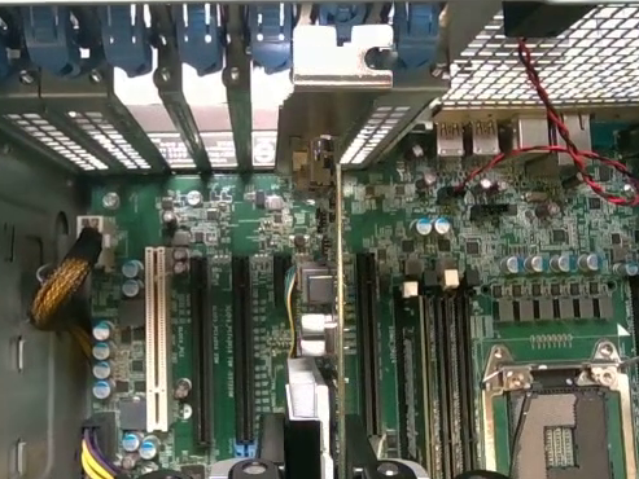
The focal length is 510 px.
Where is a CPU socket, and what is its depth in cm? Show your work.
Location: (560, 427)
Opposite edges: (483, 441), (632, 434)
Size in pixels = √((632 − 483)² + (441 − 434)²) = 149 px
True size ≈ 7.6 cm
Distance = focal length × true size / size in pixels = 510 × 7.6 / 149 = 26.0 cm
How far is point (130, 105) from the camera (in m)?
0.163
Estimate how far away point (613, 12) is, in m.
0.148
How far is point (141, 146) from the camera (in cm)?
21.1
